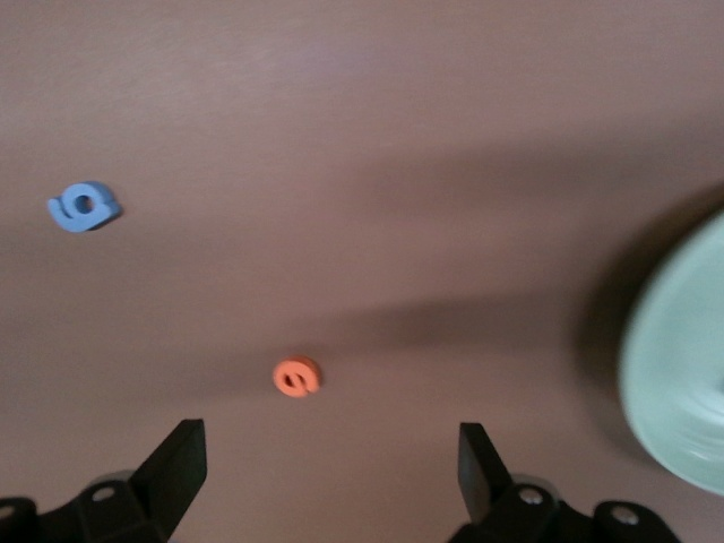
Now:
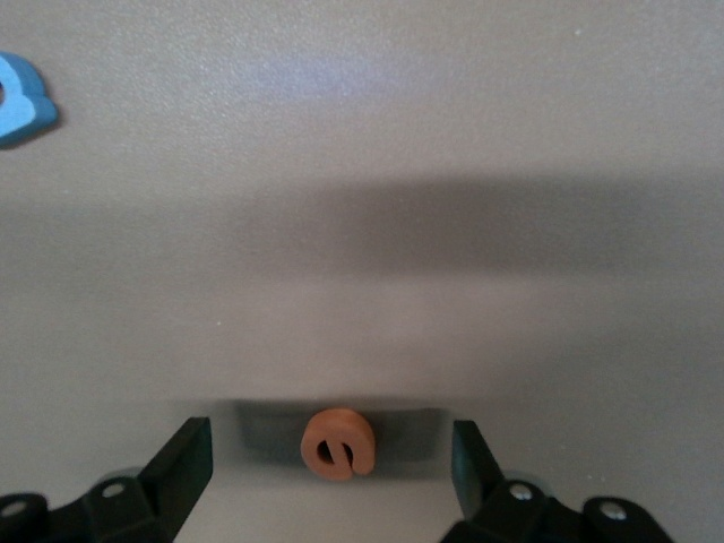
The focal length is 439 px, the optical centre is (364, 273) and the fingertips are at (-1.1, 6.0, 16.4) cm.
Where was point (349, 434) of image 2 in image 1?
[302, 370]
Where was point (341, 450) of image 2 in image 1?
[298, 379]
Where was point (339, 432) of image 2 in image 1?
[296, 369]
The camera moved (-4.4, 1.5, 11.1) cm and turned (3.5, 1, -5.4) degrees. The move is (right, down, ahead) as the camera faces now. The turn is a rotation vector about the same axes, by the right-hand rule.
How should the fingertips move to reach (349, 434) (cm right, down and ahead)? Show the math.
Same point in image 1: (302, 370)
Lens distortion: small
Corrected for the turn = (302, 370) rotated by (-3.5, -1, 5.4) degrees = (283, 392)
Shift in x = 283 - 349 = -66 px
Pixels from centre = 283 - 364 = -81 px
Depth = (focal length × move right - pixels from centre × move ahead) / shift = (439 × (-4.4) - (-81) × 11.1) / (-66) = (-1931.6 - (-899.1)) / (-66) = -1032.5 / (-66) = 15.6 cm
Right of the camera = (x - centre x) × depth / focal length = (349 - 364) × 15.6 / 439 = -0.5 cm
Down from the camera = (y - centre y) × depth / focal length = (434 - 273) × 15.6 / 439 = 5.7 cm
From the fingertips = (right, down, depth) - fingertips = (-0.5, 5.7, 15.6) - (-1.1, 6.0, 16.4) = (0.6, -0.3, -0.8) cm
Between the fingers? yes
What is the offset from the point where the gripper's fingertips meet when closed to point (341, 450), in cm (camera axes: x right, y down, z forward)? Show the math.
Same point in image 1: (298, 379)
Lens distortion: small
Corrected for the turn = (298, 379) rotated by (-3.5, -1, 5.4) degrees = (278, 401)
Shift in x = 278 - 341 = -63 px
Pixels from centre = 278 - 364 = -86 px
Depth = (focal length × move right - pixels from centre × move ahead) / shift = (439 × (-4.4) - (-86) × 11.1) / (-63) = (-1931.6 - (-954.6)) / (-63) = -977 / (-63) = 15.5 cm
Right of the camera = (x - centre x) × depth / focal length = (341 - 364) × 15.5 / 439 = -0.8 cm
Down from the camera = (y - centre y) × depth / focal length = (450 - 273) × 15.5 / 439 = 6.2 cm
From the fingertips = (right, down, depth) - fingertips = (-0.8, 6.2, 15.5) - (-1.1, 6.0, 16.4) = (0.3, 0.2, -0.9) cm
Between the fingers? yes
